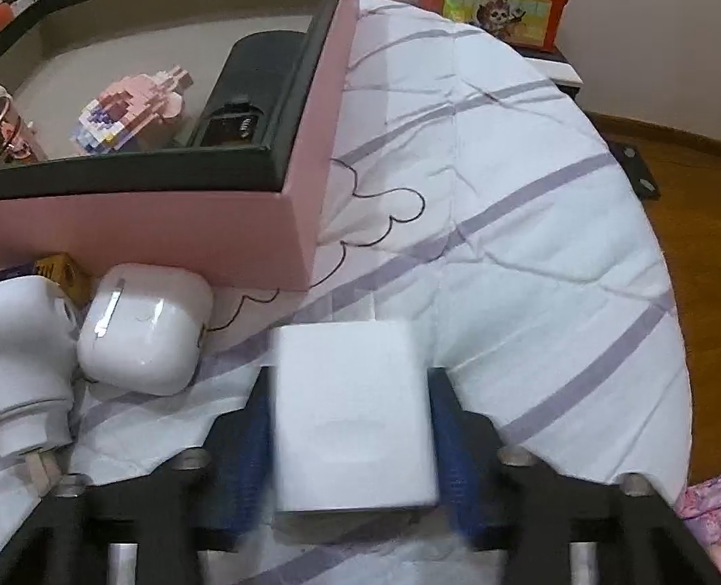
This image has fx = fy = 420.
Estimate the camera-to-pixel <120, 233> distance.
116 mm
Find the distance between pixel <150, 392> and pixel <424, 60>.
209 mm
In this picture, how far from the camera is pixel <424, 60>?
207 mm
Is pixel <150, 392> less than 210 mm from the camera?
Yes
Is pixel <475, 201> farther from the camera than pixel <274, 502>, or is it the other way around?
Pixel <475, 201>
